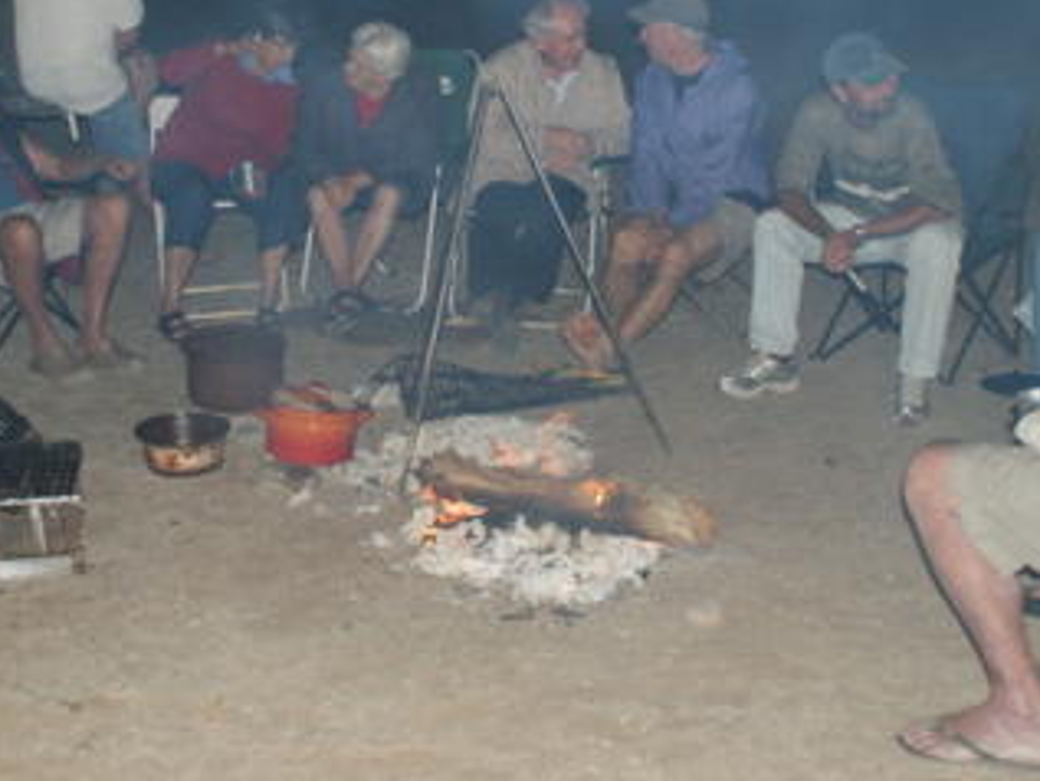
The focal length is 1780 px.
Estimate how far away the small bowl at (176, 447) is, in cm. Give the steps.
Endpoints: (134, 432), (229, 432)
True span ≈ 26.6 cm
Span in pixels = 229 − 134 = 95 px
Distance from the camera = focal length × true span ÷ span in pixels = 1780 × 26.6 ÷ 95 = 498.4 cm
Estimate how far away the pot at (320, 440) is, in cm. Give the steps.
Endpoints: (262, 417), (365, 422)
True span ≈ 29.5 cm
Span in pixels = √((365 − 262)² + (422 − 417)²) = 103 px
Distance from the camera = focal length × true span ÷ span in pixels = 1780 × 29.5 ÷ 103 = 509.8 cm
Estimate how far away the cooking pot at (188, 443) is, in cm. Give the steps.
Endpoints: (134, 432), (229, 432)
True span ≈ 26.6 cm
Span in pixels = 229 − 134 = 95 px
Distance from the camera = focal length × true span ÷ span in pixels = 1780 × 26.6 ÷ 95 = 498.4 cm
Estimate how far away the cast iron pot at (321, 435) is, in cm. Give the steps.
Endpoints: (262, 413), (368, 419)
True span ≈ 30.2 cm
Span in pixels = √((368 − 262)² + (419 − 413)²) = 106 px
Distance from the camera = focal length × true span ÷ span in pixels = 1780 × 30.2 ÷ 106 = 507.1 cm
